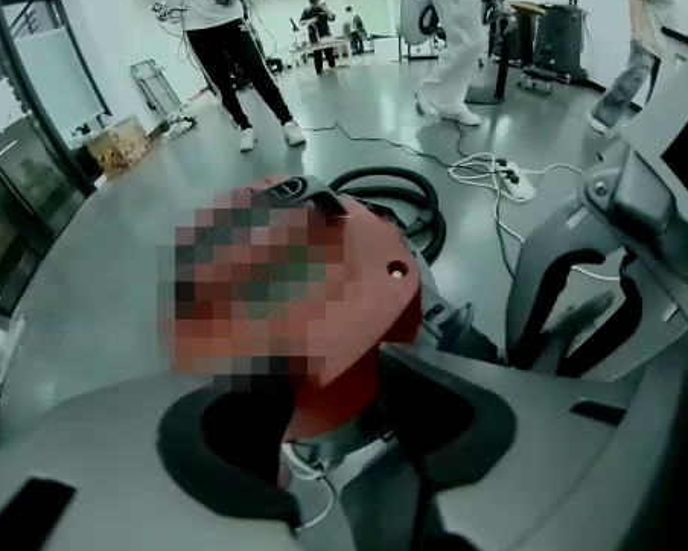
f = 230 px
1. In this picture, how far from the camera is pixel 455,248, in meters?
Maybe 0.679 m.
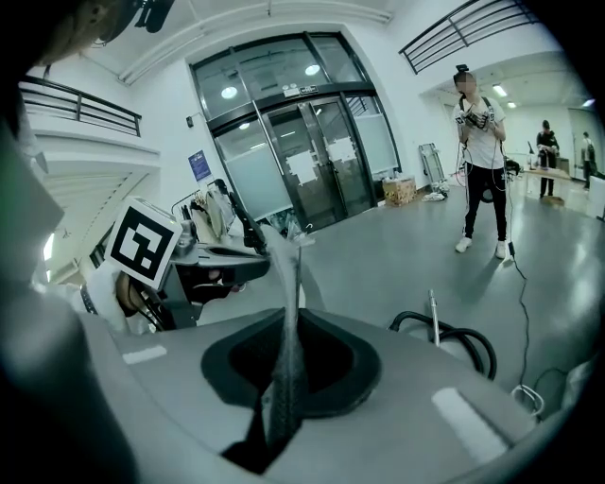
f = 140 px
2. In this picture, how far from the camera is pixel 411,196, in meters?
Maybe 2.557 m.
